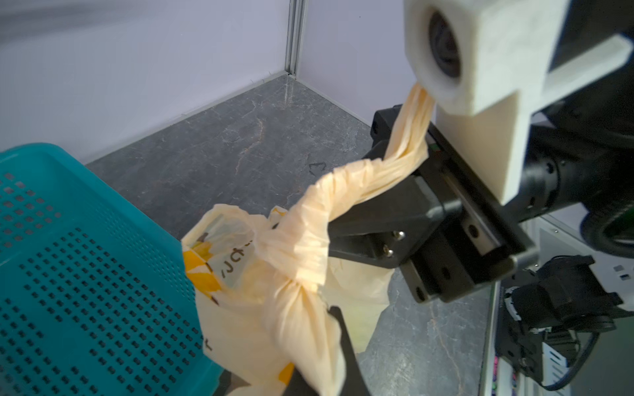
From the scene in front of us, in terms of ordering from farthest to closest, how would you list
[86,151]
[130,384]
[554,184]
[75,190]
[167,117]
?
[167,117] > [86,151] > [75,190] > [130,384] > [554,184]

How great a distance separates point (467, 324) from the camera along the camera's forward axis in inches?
14.76

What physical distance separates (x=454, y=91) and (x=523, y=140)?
0.03m

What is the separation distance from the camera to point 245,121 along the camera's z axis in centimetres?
53.8

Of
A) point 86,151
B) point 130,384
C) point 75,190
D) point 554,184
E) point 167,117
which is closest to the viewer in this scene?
point 554,184

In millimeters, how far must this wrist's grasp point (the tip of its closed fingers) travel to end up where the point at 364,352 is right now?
285

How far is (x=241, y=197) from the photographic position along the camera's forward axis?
41.8cm

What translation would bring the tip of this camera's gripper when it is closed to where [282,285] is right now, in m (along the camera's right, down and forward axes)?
(-0.013, -0.019, -0.012)

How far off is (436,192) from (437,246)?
33 mm

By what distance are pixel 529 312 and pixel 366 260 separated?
1.394 ft

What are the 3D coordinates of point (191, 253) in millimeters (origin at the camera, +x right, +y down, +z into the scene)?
(-72, 31, 125)

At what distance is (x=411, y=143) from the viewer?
0.308 feet

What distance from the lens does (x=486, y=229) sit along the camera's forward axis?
95mm

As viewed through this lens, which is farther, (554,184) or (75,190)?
(75,190)

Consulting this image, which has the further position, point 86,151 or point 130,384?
point 86,151

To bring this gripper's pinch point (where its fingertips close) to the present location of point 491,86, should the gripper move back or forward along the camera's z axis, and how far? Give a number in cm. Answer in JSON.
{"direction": "back", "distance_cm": 3.8}

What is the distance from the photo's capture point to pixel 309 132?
566 millimetres

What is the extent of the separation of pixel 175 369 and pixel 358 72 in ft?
2.29

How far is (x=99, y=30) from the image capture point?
0.34 metres

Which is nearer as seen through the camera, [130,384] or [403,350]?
[130,384]

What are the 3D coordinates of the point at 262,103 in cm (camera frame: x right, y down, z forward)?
(-15.6, -22.8, 59.4)

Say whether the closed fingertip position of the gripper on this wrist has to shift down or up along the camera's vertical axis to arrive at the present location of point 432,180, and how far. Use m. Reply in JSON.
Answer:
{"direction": "up", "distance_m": 0.057}

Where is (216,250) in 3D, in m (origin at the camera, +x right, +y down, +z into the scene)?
(-0.061, 0.031, 0.131)

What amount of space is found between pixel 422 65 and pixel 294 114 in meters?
0.56

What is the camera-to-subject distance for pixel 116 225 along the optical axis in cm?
28.3

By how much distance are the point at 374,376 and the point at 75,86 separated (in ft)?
1.99

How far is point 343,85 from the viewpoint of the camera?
68.1 centimetres
